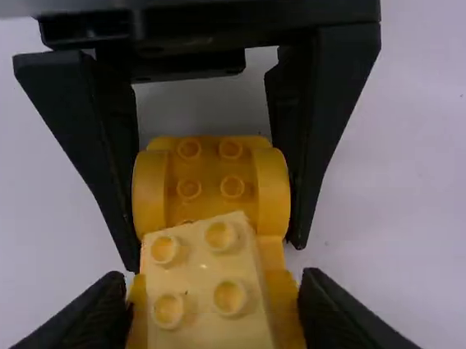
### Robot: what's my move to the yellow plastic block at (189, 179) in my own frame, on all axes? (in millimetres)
That's 8 millimetres left, 24 millimetres up and 23 millimetres forward.

